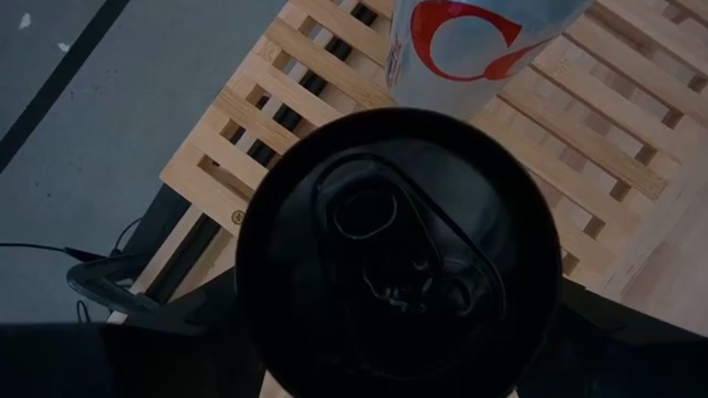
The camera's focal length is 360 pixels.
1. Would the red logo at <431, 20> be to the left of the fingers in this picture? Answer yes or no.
no
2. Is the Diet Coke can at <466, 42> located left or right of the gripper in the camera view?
right
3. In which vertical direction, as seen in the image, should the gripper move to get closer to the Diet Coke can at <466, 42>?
up
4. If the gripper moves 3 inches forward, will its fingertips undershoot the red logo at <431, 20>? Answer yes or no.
no
